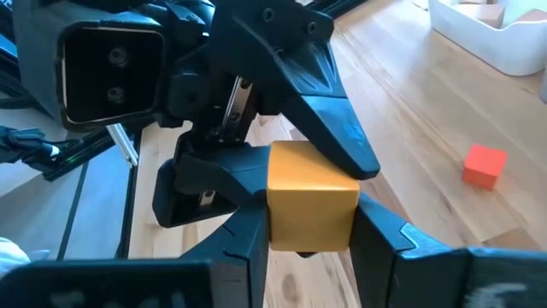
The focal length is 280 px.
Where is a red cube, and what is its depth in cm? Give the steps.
Position in the image: (484, 165)
Endpoints: (478, 186), (488, 147)
Apparent size = √((488 − 478)² + (186 − 147)²) = 40 px
Real size ≈ 4.1 cm
Distance = focal length × real size ÷ apparent size = 280 × 4.1 ÷ 40 = 28.7 cm
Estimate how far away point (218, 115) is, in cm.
15.3
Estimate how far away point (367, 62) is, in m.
0.456
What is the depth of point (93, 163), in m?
2.264
